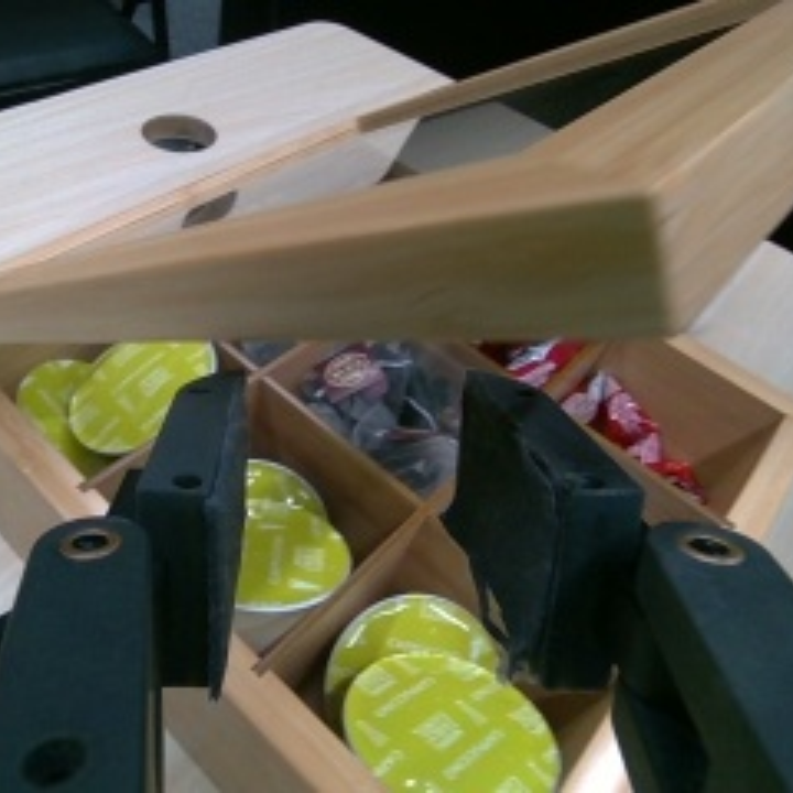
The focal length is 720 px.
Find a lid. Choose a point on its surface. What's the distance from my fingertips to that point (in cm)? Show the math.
Where the fingertips would meet: at (355, 444), depth ~ 11.4 cm
Lid: at (447, 731), depth ~ 17.7 cm
Forward = object depth - fingertip depth = 17.7 - 11.4 = 6.3 cm
Right of the fingertips ~ 2.8 cm
Down from the fingertips ~ 7.6 cm
Straight-line distance = sqrt(forward**2 + right**2 + down**2) = sqrt(6.3**2 + 2.8**2 + 7.6**2) = 10.3 cm
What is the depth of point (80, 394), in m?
0.246
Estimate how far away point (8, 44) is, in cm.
96.2
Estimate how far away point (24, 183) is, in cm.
41.5
